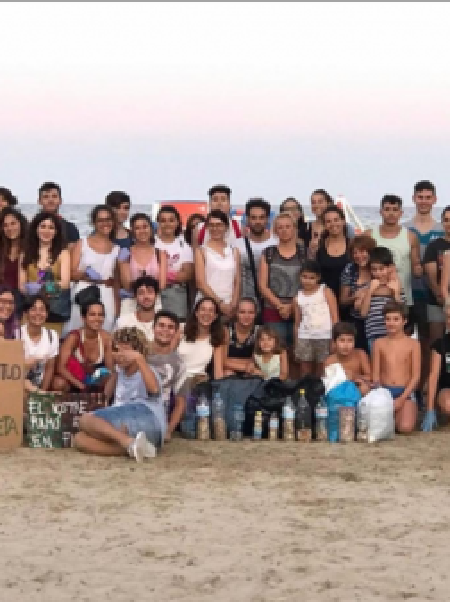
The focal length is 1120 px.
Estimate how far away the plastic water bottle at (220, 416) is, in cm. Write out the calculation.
Edges: (218, 391), (220, 441)
Real span ~ 36.6 cm
Span in pixels = sqrt((220 - 218)**2 + (441 - 391)**2) = 50 px
Distance = focal length * real span / span in pixels = 1120 * 36.6 / 50 = 819.8 cm
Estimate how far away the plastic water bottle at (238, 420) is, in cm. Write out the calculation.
Edges: (240, 403), (236, 441)
Real span ~ 27.8 cm
Span in pixels = sqrt((240 - 236)**2 + (441 - 403)**2) = 38 px
Distance = focal length * real span / span in pixels = 1120 * 27.8 / 38 = 819.4 cm
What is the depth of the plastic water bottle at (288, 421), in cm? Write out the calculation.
Edges: (288, 396), (288, 441)
Real span ~ 33.2 cm
Span in pixels = 441 - 396 = 45 px
Distance = focal length * real span / span in pixels = 1120 * 33.2 / 45 = 826.3 cm
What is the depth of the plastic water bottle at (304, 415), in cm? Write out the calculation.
Edges: (302, 388), (304, 442)
Real span ~ 39.6 cm
Span in pixels = sqrt((304 - 302)**2 + (442 - 388)**2) = 54 px
Distance = focal length * real span / span in pixels = 1120 * 39.6 / 54 = 821.3 cm
